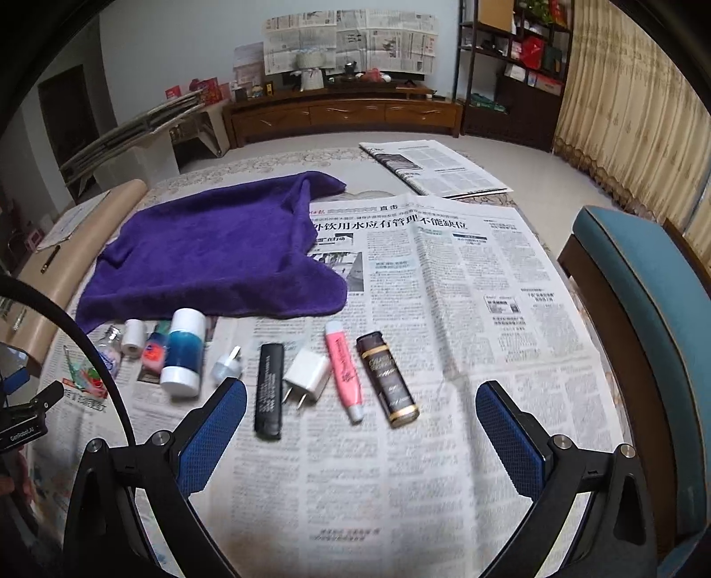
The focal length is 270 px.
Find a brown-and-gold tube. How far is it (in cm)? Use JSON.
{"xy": [388, 378], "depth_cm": 20.6}
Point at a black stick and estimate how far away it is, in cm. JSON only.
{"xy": [269, 389], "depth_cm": 19.7}
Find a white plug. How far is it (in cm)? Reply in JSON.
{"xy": [307, 373], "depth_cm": 19.2}
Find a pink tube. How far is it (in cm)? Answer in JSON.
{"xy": [343, 369], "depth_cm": 20.8}
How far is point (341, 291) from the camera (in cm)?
26.1
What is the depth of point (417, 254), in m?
0.297
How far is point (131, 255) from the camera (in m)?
0.322
